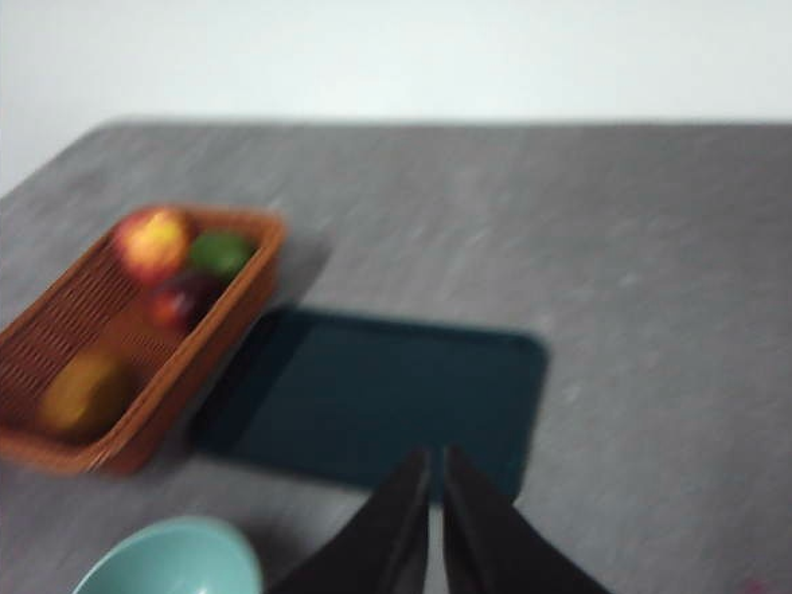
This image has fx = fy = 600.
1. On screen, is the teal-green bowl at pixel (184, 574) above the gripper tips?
No
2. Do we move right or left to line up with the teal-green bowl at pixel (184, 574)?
Left
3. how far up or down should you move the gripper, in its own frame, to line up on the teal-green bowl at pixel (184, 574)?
21.7 cm down
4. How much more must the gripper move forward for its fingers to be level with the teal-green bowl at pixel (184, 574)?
19.7 cm
